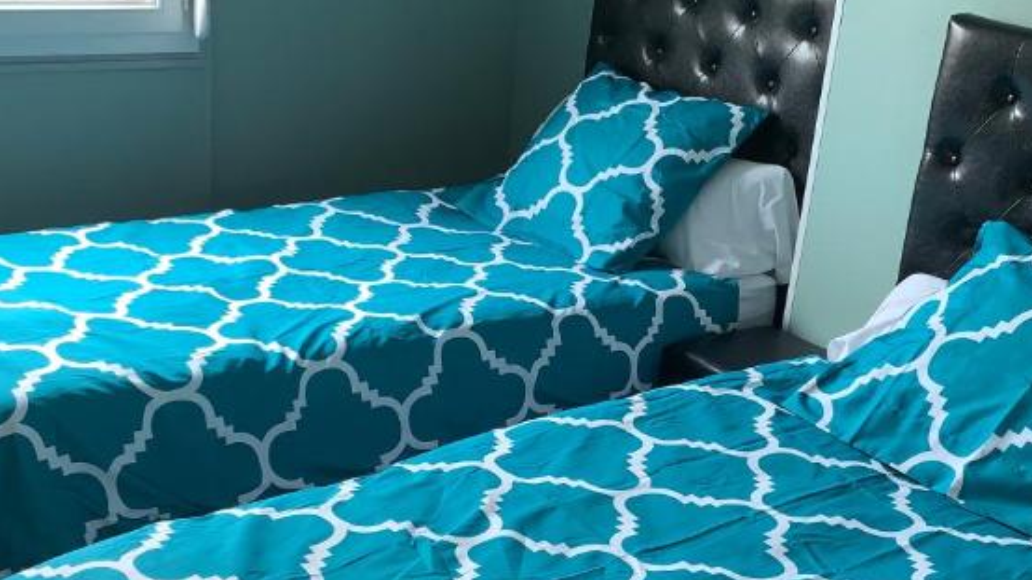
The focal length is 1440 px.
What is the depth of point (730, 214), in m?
3.258
